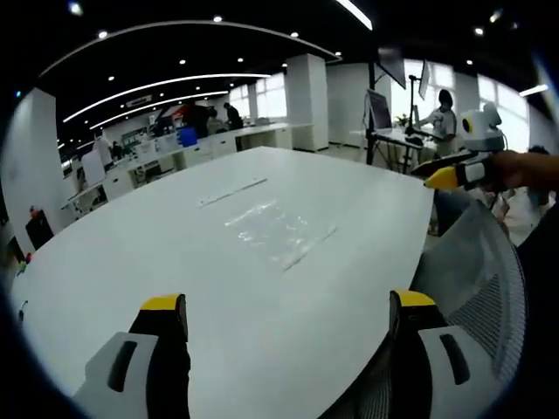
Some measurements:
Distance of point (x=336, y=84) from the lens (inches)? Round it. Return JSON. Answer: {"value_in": 164}
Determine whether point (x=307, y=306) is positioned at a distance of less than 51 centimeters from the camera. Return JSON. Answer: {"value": true}
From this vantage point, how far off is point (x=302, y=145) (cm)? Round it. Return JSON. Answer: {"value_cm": 465}
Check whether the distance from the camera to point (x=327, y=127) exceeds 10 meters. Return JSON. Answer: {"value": false}
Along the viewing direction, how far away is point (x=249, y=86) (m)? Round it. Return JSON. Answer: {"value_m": 5.57}
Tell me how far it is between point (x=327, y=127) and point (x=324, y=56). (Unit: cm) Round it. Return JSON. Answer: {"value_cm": 208}
